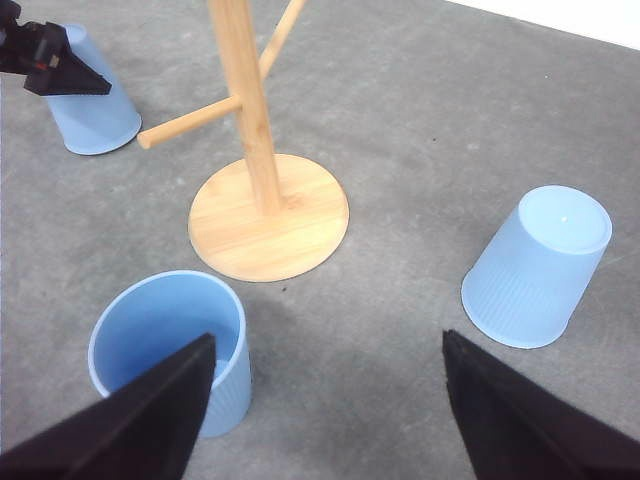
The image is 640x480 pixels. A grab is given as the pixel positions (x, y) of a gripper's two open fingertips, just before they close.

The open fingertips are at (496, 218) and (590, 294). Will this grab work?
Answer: Yes

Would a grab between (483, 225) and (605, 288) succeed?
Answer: Yes

